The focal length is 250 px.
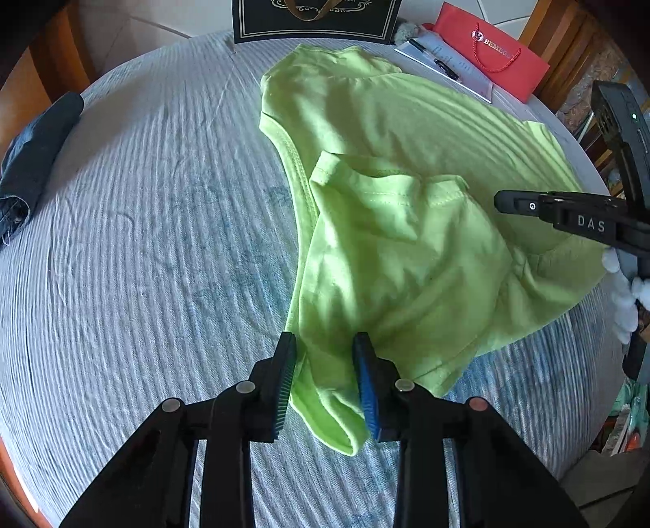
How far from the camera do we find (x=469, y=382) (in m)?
0.13

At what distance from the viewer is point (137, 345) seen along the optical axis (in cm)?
11.8

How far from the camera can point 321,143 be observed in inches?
6.55

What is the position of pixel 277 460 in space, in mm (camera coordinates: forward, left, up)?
(107, 24, -100)

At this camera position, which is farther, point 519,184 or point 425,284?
point 519,184

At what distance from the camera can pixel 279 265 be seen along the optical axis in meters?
0.14

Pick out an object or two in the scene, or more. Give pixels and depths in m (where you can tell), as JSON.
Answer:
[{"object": "lime-green shirt", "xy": [406, 134], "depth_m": 0.194}, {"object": "notepad", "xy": [474, 80]}, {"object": "red bag", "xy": [491, 48]}, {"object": "bed", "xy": [142, 244], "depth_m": 0.139}, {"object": "black gift bag", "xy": [317, 20]}, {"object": "dark blue garment", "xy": [36, 150]}]

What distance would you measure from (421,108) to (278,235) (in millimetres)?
228

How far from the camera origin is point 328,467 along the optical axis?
0.357 ft

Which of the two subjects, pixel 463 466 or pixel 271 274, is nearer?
pixel 463 466

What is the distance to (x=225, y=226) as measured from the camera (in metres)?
0.15

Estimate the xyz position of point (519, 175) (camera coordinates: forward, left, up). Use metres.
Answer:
(0.201, -0.225, 0.116)

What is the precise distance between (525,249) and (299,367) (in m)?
0.21

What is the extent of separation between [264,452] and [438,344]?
0.11 m

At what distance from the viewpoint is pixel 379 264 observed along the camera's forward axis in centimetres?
13.0

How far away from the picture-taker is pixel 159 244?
0.14 m

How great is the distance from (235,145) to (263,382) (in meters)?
0.18

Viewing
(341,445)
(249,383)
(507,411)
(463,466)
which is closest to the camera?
(463,466)
